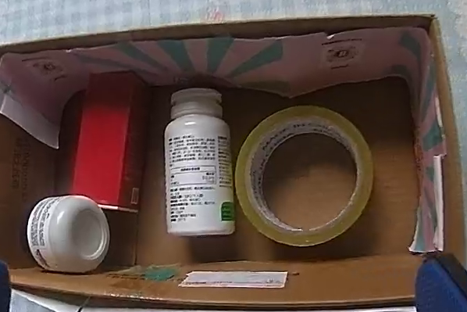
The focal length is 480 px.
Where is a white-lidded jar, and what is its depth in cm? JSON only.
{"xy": [198, 192], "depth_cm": 33.0}
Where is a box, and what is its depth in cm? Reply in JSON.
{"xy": [367, 266], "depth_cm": 30.2}
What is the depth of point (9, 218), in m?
0.340
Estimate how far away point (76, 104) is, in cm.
41.5
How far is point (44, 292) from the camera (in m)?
0.293
